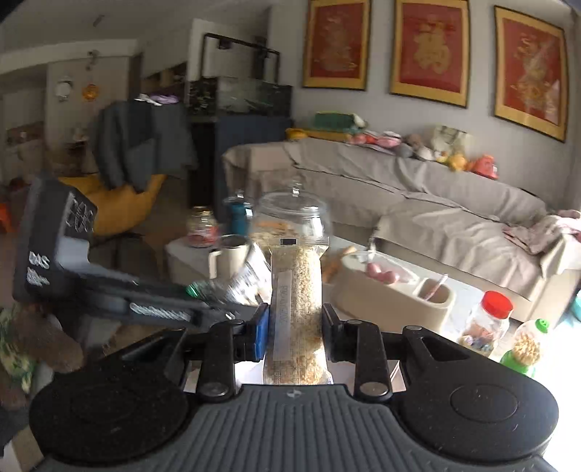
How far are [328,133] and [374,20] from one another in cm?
125.7

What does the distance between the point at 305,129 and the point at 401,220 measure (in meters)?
1.404

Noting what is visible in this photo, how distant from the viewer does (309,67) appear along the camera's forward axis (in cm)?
230.4

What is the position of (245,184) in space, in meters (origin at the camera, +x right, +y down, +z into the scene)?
(-0.382, -0.485, 2.062)

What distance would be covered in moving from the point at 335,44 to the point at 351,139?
104.8 cm

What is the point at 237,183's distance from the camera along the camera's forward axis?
6.844 ft

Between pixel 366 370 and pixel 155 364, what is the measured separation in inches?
2.33

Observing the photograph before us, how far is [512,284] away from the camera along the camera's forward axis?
3.808 ft

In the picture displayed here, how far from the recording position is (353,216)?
1706 millimetres

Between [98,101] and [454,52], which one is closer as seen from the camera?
[454,52]

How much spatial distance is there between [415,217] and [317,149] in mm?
1215

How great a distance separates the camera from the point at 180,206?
8.161 feet

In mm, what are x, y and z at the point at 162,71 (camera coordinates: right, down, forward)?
(-1991, -2640, 3114)

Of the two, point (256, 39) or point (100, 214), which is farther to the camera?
point (256, 39)

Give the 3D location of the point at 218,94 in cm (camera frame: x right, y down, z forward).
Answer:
(-59.7, -119.2, 183.9)

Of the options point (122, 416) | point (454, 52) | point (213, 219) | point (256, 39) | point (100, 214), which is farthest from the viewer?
point (256, 39)

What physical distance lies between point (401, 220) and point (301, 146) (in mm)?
1332

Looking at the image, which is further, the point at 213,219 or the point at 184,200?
the point at 184,200

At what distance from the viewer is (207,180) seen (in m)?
2.119

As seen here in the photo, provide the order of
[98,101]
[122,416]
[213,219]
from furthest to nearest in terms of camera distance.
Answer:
[98,101] → [213,219] → [122,416]

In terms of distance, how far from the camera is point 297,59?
2.336m

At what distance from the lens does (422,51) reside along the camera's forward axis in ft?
5.436

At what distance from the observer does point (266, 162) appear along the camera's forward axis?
2106 mm
